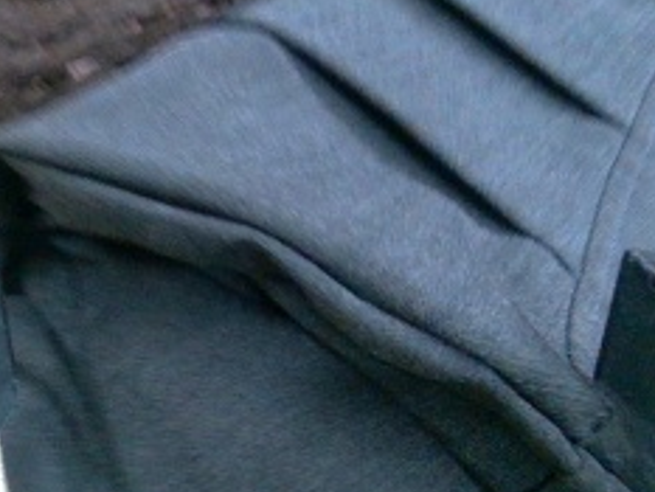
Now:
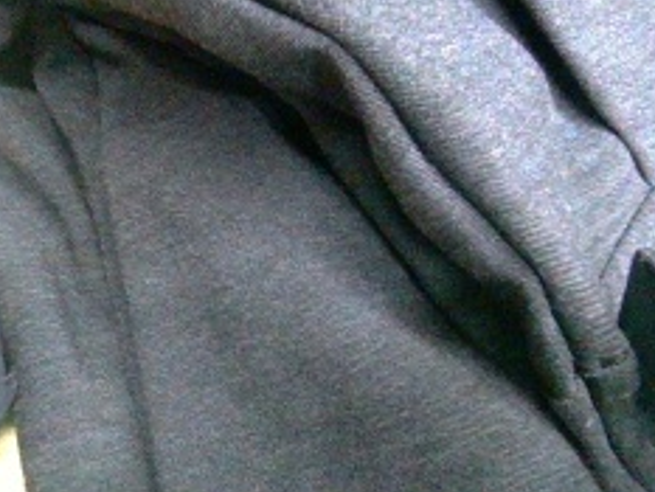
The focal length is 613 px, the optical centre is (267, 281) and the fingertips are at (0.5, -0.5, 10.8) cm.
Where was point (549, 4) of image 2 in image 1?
[449, 148]
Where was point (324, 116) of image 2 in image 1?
[267, 280]
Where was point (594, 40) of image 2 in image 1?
[496, 166]
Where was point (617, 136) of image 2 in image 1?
[536, 240]
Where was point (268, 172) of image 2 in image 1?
[230, 341]
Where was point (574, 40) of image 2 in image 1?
[478, 171]
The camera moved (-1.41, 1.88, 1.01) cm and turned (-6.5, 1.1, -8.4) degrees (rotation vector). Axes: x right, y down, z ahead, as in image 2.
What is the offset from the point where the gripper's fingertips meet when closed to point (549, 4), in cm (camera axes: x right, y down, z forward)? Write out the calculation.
In image 1: (449, 148)
Lens distortion: small
Without the rotation = (449, 148) rotated by (6.5, -1.1, 8.4) degrees = (464, 103)
Disparity in y = 103 - 4 = 99 px
Pixels from centre = 103 - 281 = -178 px
Depth = (focal length * move down - pixels from centre * move ahead) / disparity = (613 * 1.88 - (-178) * 1.01) / 99 = (1152.44 - (-179.78)) / 99 = 1332.22 / 99 = 13.5 cm
Right of the camera = (x - centre x) * depth / focal length = (549 - 267) * 13.5 / 613 = 6.2 cm
Down from the camera = (y - centre y) * depth / focal length = (4 - 281) * 13.5 / 613 = -6.1 cm
From the fingertips = (right, down, depth) - fingertips = (6.2, -6.1, 13.5) - (0.5, -0.5, 10.8) = (5.7, -5.6, 2.7) cm
Would the fingertips close on that exact spot? no
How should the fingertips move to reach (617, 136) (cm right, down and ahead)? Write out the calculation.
In image 1: (536, 240)
Lens distortion: small
Without the rotation = (536, 240) rotated by (6.5, -1.1, 8.4) degrees = (533, 209)
Disparity in x = 533 - 617 = -84 px
Pixels from centre = 533 - 267 = 266 px
Depth = (focal length * move right - pixels from centre * move ahead) / disparity = (613 * (-1.41) - 266 * 1.01) / (-84) = (-864.33 - 268.66) / (-84) = -1132.99 / (-84) = 13.5 cm
Right of the camera = (x - centre x) * depth / focal length = (617 - 267) * 13.5 / 613 = 7.7 cm
Down from the camera = (y - centre y) * depth / focal length = (136 - 281) * 13.5 / 613 = -3.2 cm
From the fingertips = (right, down, depth) - fingertips = (7.7, -3.2, 13.5) - (0.5, -0.5, 10.8) = (7.2, -2.7, 2.7) cm
Would the fingertips close on that exact spot? no
